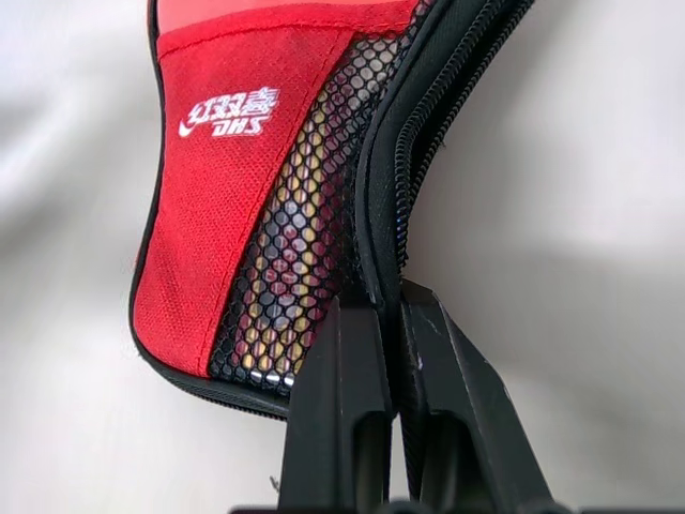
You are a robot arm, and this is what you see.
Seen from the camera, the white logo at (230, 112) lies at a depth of 0.122 meters.
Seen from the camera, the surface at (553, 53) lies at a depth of 0.131 meters.
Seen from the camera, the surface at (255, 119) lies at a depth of 0.117 meters.
